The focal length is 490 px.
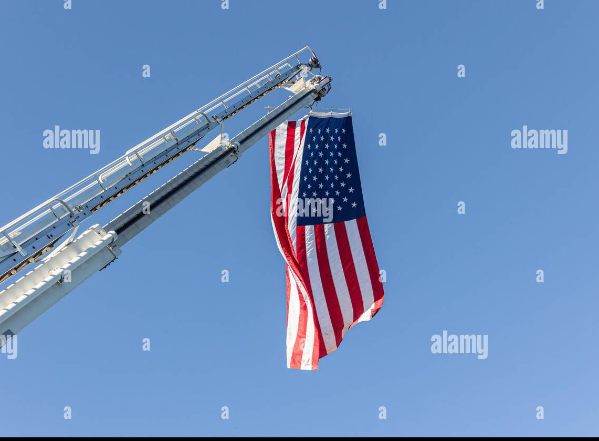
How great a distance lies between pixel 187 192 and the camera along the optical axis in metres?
12.6

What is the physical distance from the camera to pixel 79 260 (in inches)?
391

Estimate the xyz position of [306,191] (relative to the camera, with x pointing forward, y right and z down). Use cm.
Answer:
(2364, 36, -142)

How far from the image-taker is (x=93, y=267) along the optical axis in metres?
10.4

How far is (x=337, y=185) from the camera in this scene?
958 inches

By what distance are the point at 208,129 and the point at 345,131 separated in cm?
1178

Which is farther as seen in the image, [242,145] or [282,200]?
[282,200]

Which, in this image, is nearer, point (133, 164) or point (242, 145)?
point (133, 164)

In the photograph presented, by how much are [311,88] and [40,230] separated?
41.4 ft

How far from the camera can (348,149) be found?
24.6 m

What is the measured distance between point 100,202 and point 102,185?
0.42m

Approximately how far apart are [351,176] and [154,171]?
1402 cm

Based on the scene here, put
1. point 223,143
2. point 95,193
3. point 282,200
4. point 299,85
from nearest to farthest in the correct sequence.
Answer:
point 95,193 < point 223,143 < point 299,85 < point 282,200

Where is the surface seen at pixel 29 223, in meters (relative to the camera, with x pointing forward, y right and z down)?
(10.03, -5.52, 0.06)

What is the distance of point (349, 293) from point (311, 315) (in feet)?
7.62

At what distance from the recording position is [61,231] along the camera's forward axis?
1024 cm

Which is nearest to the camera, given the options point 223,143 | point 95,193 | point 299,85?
point 95,193

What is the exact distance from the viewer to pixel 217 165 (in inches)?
541

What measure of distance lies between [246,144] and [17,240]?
6.99 metres

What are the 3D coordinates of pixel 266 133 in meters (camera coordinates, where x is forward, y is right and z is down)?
(15.82, -1.07, -2.81)

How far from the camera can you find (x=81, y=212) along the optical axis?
10620 mm

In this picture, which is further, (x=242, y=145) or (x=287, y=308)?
(x=287, y=308)

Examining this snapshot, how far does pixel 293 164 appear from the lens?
24.0m
